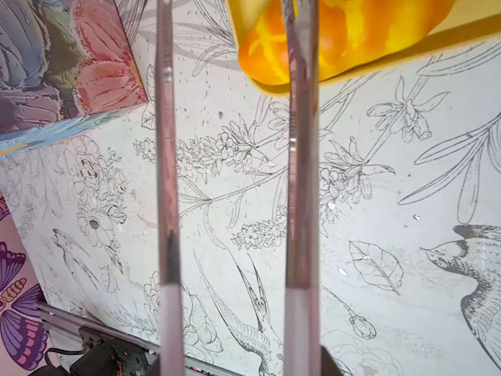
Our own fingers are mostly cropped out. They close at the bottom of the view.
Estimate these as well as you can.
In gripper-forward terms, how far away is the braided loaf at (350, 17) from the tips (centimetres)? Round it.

13 centimetres

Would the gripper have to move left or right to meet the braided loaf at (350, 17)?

Right

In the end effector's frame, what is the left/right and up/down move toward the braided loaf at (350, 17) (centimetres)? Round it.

Right 6 centimetres; up 8 centimetres

